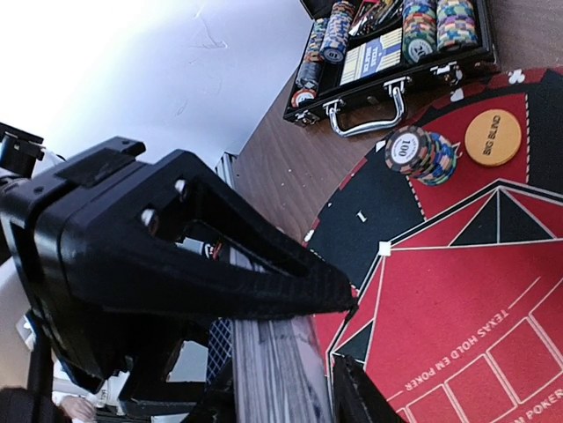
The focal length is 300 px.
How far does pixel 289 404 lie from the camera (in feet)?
0.199

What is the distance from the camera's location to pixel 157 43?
484 mm

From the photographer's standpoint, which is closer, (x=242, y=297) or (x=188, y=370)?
(x=242, y=297)

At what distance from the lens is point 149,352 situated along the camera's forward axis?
0.106 meters

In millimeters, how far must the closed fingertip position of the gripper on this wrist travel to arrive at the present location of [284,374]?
28

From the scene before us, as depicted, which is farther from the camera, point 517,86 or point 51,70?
point 51,70

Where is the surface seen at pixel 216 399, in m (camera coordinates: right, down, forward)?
(-0.018, 0.049, 0.064)

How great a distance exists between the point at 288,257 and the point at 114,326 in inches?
2.62

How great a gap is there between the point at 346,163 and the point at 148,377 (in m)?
0.288

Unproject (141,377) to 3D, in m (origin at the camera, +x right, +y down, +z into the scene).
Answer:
(-0.057, 0.066, 0.095)

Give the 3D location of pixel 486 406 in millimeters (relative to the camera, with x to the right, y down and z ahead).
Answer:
(130, 128, 133)

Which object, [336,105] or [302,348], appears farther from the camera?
[336,105]

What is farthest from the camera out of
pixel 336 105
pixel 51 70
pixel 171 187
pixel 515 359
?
pixel 51 70

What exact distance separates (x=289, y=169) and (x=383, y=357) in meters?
0.283

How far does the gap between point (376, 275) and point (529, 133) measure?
0.565 ft

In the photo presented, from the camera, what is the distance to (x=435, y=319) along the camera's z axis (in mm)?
190

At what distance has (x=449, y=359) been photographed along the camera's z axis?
16.9cm

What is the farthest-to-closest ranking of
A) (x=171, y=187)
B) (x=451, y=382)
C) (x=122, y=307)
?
(x=451, y=382) > (x=171, y=187) > (x=122, y=307)

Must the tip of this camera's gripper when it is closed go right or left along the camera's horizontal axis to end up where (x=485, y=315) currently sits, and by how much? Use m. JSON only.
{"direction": "right", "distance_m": 0.132}

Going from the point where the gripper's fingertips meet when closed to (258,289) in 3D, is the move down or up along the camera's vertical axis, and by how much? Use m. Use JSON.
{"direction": "up", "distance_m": 0.033}

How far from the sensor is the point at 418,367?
18.6 cm

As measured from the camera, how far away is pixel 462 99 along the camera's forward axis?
0.724ft

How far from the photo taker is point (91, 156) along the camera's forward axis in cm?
8.4

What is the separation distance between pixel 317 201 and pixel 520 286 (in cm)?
24.1

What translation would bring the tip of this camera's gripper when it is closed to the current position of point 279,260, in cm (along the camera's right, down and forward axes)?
(-0.4, -3.7, 0.8)

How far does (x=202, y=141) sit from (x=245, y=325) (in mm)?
627

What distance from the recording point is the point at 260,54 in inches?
21.87
